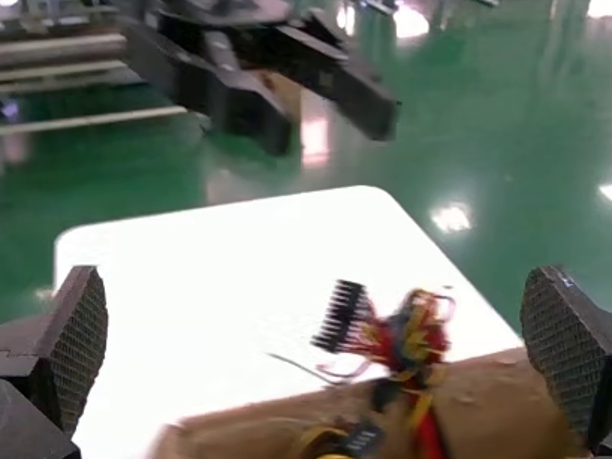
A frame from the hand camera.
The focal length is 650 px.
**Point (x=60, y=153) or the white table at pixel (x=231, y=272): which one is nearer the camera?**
The white table at pixel (x=231, y=272)

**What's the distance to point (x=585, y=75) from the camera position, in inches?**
136.6 inches

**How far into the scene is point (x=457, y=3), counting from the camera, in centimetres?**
468.1 centimetres

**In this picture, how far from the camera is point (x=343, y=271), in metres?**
0.943 metres

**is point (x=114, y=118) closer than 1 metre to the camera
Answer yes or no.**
No

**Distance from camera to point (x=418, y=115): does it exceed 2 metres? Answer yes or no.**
Yes

